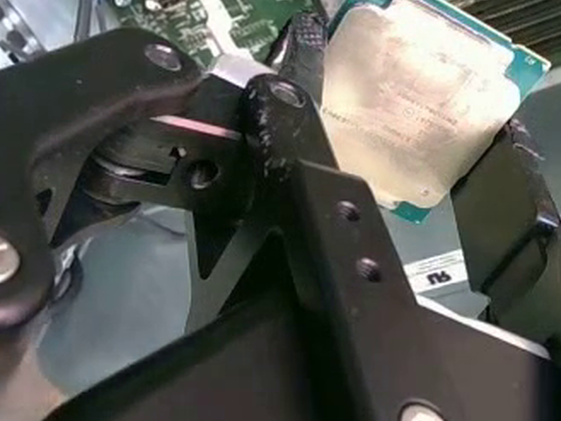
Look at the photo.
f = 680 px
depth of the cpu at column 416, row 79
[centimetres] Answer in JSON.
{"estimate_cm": 13.7}
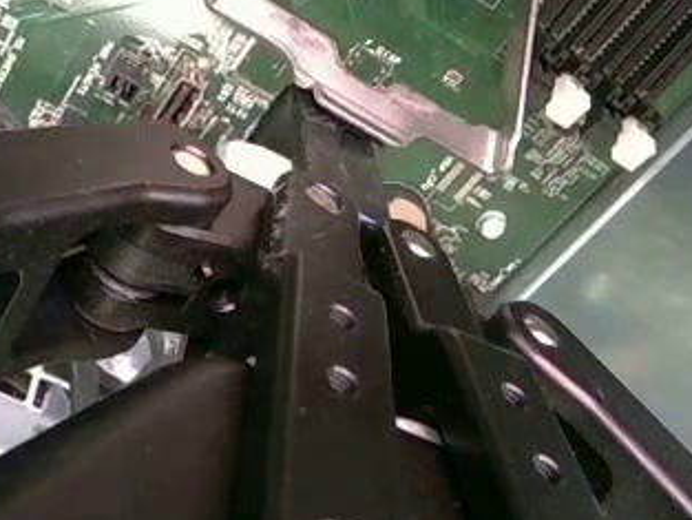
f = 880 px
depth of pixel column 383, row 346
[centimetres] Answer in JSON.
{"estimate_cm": 9.4}
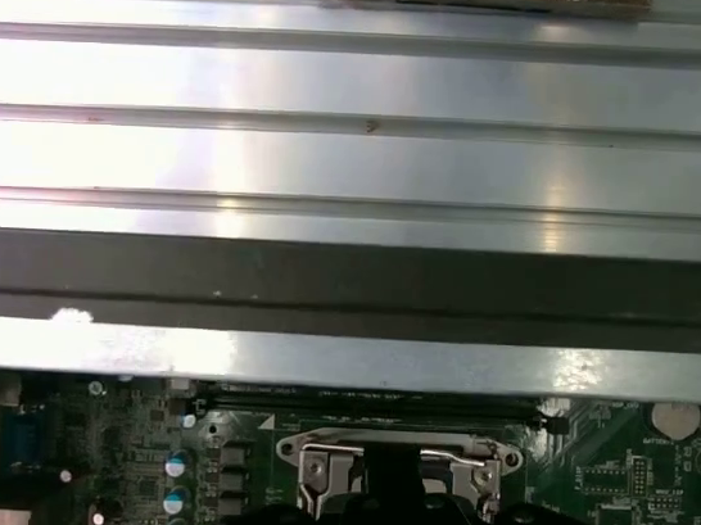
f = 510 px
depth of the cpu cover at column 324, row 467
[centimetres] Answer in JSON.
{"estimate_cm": 20.6}
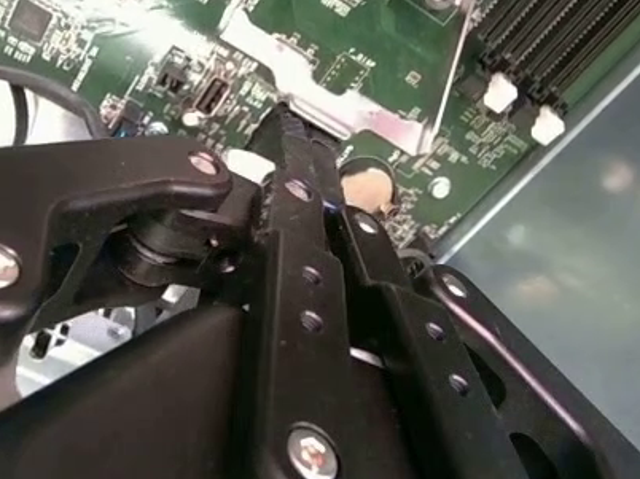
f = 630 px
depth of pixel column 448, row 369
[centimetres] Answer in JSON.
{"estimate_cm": 9.1}
